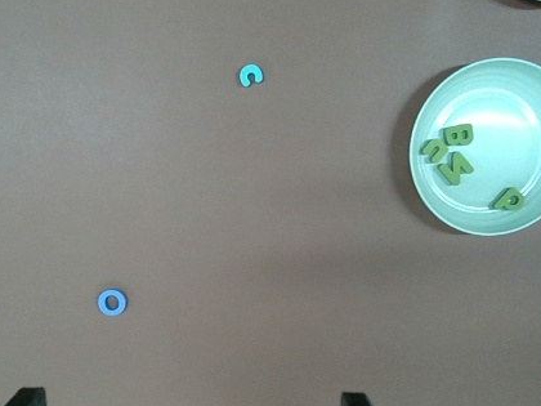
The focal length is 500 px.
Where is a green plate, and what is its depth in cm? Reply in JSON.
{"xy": [495, 156], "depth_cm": 58.0}
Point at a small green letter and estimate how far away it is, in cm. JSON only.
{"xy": [460, 134], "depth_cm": 56.8}
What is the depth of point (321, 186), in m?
0.586
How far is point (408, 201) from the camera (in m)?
0.591
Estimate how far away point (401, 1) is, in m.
0.555
